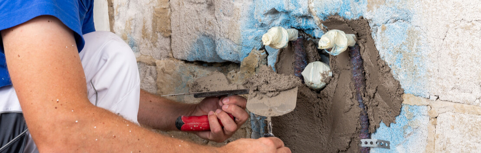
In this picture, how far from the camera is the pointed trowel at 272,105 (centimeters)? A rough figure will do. 91 centimeters
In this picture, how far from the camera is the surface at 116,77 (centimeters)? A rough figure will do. 94 centimeters
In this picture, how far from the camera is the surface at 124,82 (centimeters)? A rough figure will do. 95 centimeters
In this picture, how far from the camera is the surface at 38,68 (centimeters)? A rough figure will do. 70 centimeters
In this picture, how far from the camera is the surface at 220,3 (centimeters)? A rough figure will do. 115 centimeters
